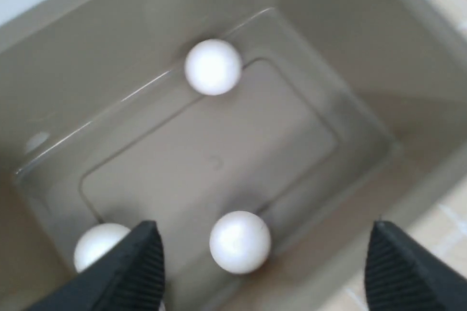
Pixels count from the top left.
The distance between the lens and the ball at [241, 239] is 27.7 centimeters.
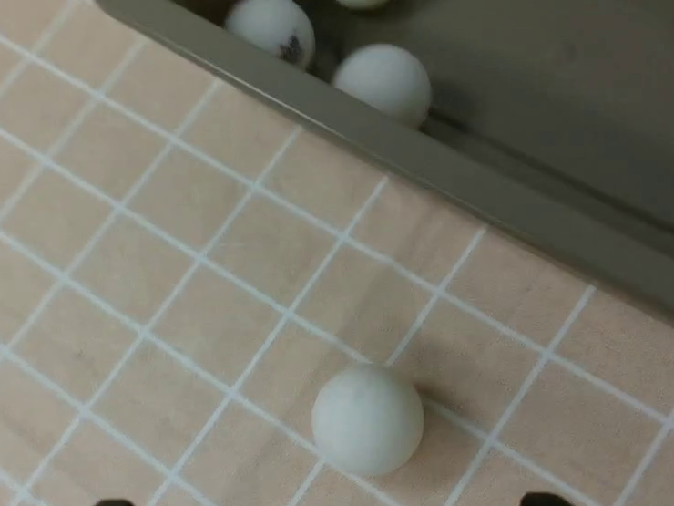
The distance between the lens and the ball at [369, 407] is 28.1 centimeters.
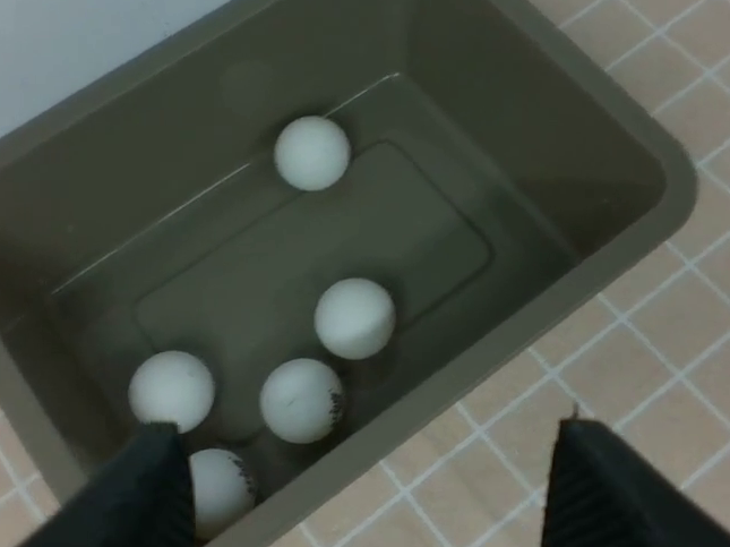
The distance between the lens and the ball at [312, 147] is 53.6 centimeters.
